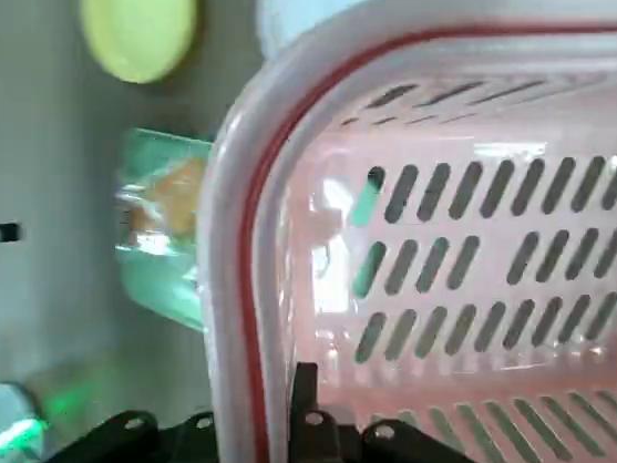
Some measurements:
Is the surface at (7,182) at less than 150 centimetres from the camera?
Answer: Yes.
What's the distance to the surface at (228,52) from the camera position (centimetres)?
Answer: Roughly 50.4 centimetres from the viewpoint.
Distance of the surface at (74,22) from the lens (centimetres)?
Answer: 60.2 centimetres, roughly.
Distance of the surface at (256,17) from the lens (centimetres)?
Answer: 47.7 centimetres or so.
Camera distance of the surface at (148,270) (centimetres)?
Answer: About 63.1 centimetres from the camera.
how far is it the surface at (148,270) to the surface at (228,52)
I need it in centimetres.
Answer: It comes to 32.8 centimetres.
